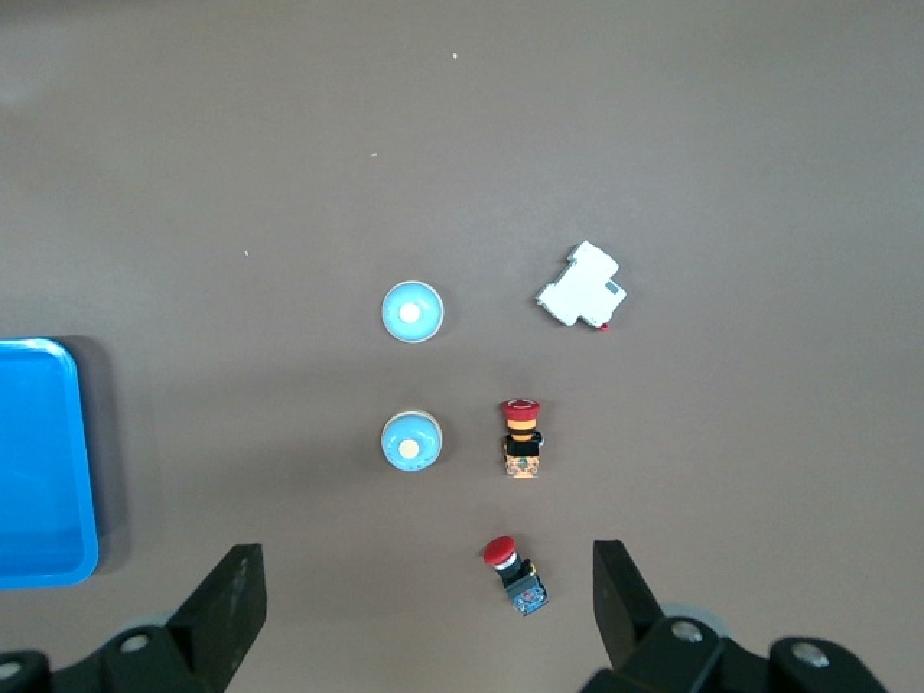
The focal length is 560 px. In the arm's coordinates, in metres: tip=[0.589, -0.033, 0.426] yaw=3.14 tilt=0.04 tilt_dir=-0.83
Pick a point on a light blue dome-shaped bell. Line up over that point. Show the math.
Light blue dome-shaped bell: pixel (412, 436)
Where the gripper would land: (462, 370)
Error right in the picture ≈ -0.051 m
Error up in the picture ≈ -0.063 m
Picture right, in the arm's axes = (cos(yaw), sin(yaw)) = (cos(3.14), sin(3.14)) = (-1.000, 0.002)
Picture up, in the arm's axes = (-sin(yaw), cos(yaw)) = (-0.002, -1.000)
Move = error right × picture right + error up × picture up = -0.051 × (-1.000, 0.002) + (-0.063) × (-0.002, -1.000) = (0.051, 0.063) m
Target = tip + move = (0.589, -0.033) + (0.051, 0.063) = (0.640, 0.030) m
Length of the move = √(0.051² + 0.063²) = 0.081 m
Lined up already (within 0.02 m)? 0.081 ≥ 0.02, so no
